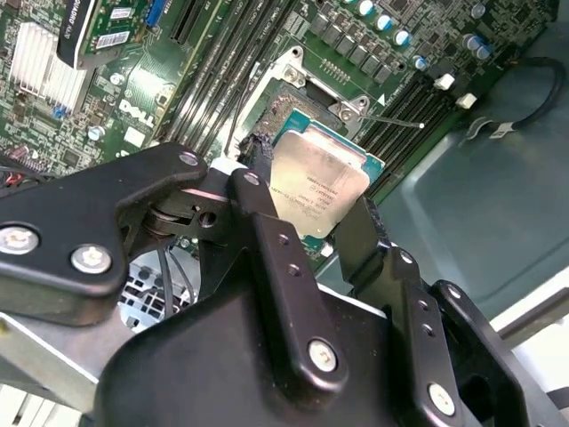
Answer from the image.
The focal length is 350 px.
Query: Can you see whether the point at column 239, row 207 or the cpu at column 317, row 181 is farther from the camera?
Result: The cpu at column 317, row 181, I'd say.
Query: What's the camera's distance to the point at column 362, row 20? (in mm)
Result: That's 216 mm.
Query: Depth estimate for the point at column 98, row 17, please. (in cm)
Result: 16.1 cm.
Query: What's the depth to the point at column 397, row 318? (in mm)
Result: Somewhere near 92 mm.
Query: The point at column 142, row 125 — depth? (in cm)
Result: It's roughly 25.8 cm from the lens.
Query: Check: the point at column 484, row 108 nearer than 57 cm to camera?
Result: Yes.
